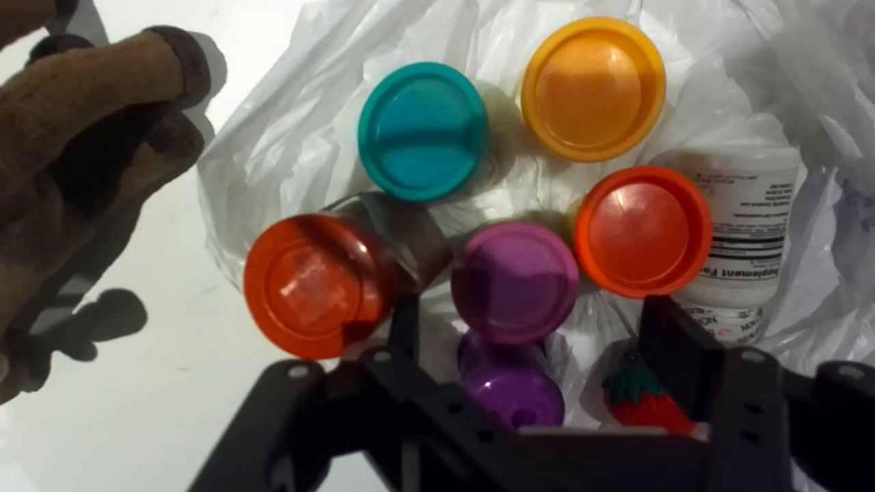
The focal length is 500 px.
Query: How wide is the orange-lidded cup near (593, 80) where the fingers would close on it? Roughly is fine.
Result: 5 cm
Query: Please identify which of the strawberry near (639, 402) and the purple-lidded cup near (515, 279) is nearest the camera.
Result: The purple-lidded cup
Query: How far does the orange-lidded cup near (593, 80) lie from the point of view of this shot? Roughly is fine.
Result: 18 cm
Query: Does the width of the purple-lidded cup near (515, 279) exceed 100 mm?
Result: No
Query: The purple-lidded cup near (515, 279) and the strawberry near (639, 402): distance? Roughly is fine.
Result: 9 cm
